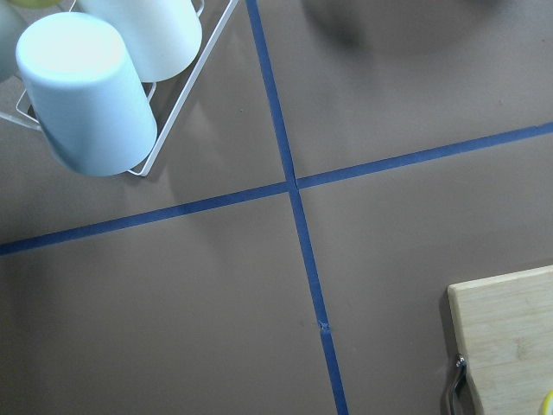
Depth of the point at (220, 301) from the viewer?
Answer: 0.367 m
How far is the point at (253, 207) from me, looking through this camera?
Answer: 0.368 m
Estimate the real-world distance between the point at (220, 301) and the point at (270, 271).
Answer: 0.053 m
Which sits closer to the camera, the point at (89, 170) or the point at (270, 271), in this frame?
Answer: the point at (89, 170)
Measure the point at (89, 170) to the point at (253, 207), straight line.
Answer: 0.146 m
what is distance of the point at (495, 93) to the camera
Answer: 0.367 m
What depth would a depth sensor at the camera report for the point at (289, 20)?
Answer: 0.370 m
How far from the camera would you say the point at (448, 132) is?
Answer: 0.367 m
